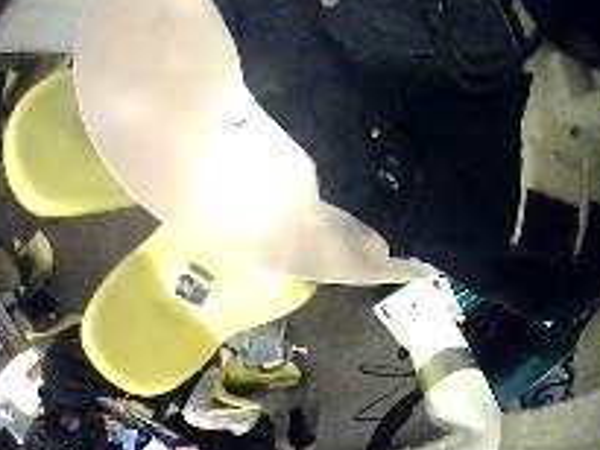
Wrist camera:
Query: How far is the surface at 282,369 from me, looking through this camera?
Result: about 132.3 cm
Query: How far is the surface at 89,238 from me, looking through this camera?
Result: about 127.8 cm
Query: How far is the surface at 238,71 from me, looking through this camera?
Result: about 23.6 cm
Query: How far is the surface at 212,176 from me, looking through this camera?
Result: about 27.9 cm
